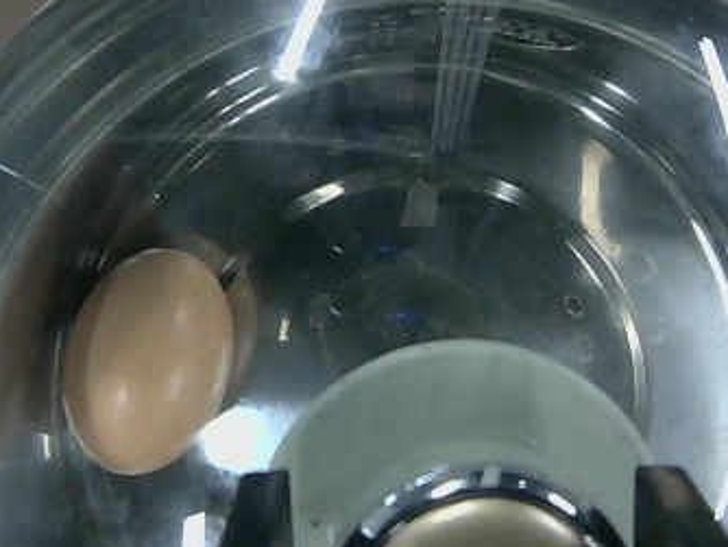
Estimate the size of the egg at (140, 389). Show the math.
Actual size ~ 5.8 cm
Edge pixels: (120, 471), (176, 249)
Size in the image = sqrt((176 - 120)**2 + (471 - 249)**2) = 229 px
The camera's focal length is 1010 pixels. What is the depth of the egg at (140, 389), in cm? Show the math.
Distance = focal length * actual size / size in the image = 1010 * 5.8 / 229 = 25.6 cm
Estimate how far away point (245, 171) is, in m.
0.274
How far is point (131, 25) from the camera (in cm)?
20.6
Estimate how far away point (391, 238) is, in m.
0.294
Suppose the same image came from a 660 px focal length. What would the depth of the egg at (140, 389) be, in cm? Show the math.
Distance = focal length * actual size / size in the image = 660 * 5.8 / 229 = 16.7 cm
